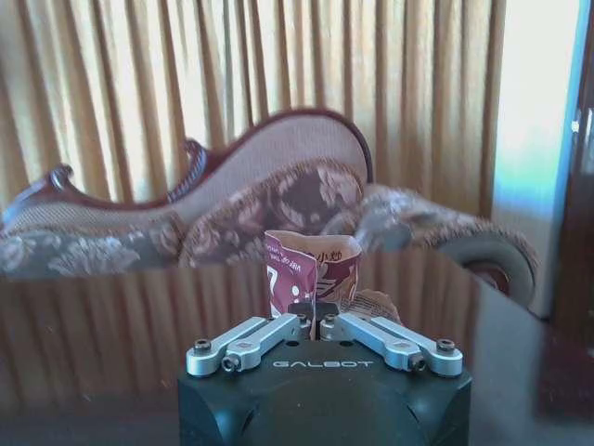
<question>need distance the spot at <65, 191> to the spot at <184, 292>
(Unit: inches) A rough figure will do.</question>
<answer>It's about 59 in.</answer>
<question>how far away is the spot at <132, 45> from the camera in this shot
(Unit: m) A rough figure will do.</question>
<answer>That's 1.93 m.</answer>
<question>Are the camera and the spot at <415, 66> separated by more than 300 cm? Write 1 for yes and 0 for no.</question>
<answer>0</answer>
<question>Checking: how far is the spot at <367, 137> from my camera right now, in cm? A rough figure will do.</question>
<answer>Maybe 221 cm.</answer>
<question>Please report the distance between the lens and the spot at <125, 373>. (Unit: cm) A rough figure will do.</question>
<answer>Roughly 27 cm from the viewpoint.</answer>
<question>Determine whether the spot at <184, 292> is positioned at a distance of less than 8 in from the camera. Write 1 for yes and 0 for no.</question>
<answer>0</answer>
